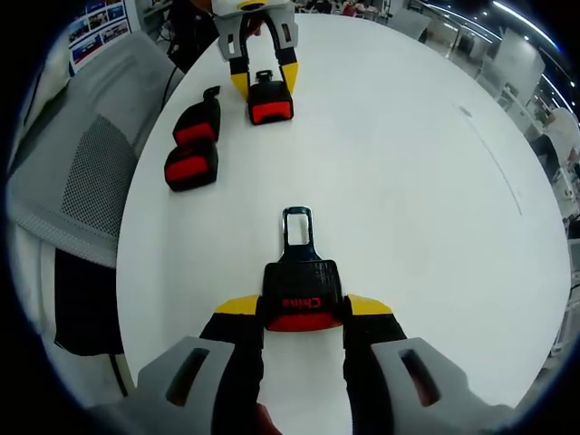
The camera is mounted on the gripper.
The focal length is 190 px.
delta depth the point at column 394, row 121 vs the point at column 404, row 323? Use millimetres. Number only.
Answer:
109
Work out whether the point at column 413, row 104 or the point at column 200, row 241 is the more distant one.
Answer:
point at column 413, row 104
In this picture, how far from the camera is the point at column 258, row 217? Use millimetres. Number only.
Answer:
161
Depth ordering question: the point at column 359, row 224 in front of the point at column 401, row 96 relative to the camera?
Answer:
yes
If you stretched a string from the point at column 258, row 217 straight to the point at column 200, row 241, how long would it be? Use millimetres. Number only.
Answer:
55
